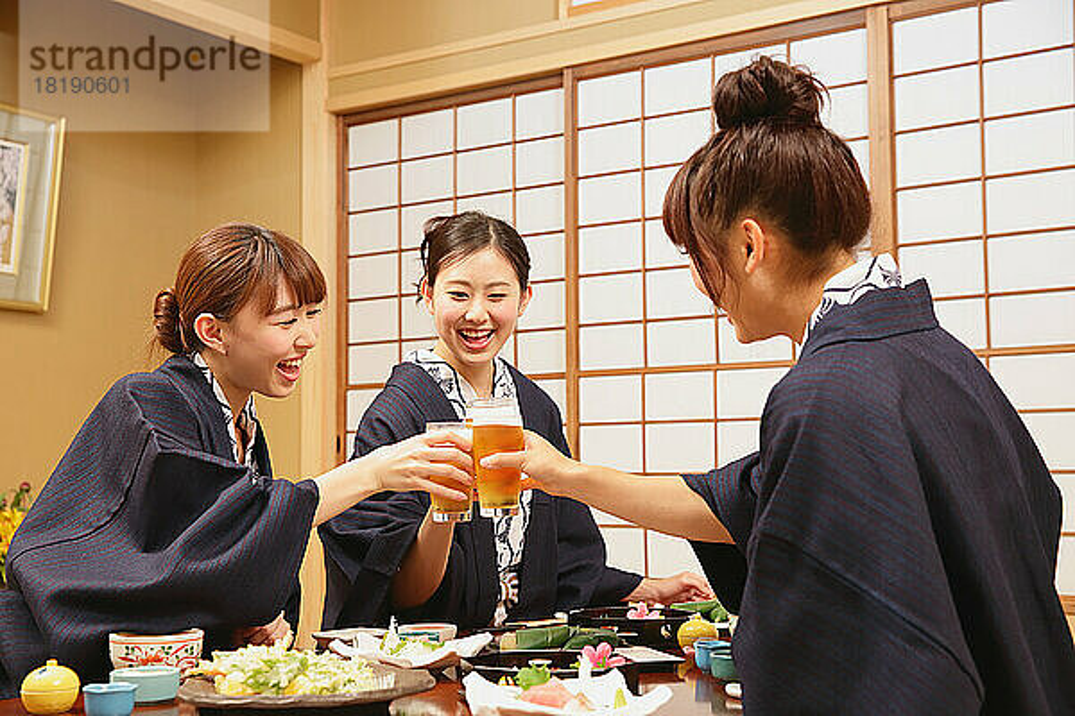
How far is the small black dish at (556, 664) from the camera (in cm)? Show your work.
Edge pixels: (468, 663), (639, 675)
Physical size: about 24.5 cm
Size in the image = sqrt((639 - 468)^2 + (675 - 663)^2) = 171 px
Focal length: about 1120 px
Distance from the camera = focal length * physical size / size in the image = 1120 * 24.5 / 171 = 160.5 cm
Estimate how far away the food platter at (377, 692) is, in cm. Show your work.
Edge pixels: (180, 700), (435, 682)
Physical size: about 31.9 cm
Size in the image = sqrt((435 - 180)^2 + (700 - 682)^2) = 256 px
Distance from the camera = focal length * physical size / size in the image = 1120 * 31.9 / 256 = 139.6 cm
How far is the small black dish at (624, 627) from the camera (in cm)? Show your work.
Edge pixels: (567, 617), (688, 619)
Physical size: about 21.4 cm
Size in the image = sqrt((688 - 567)^2 + (619 - 617)^2) = 121 px
Distance from the camera = focal length * physical size / size in the image = 1120 * 21.4 / 121 = 198.1 cm
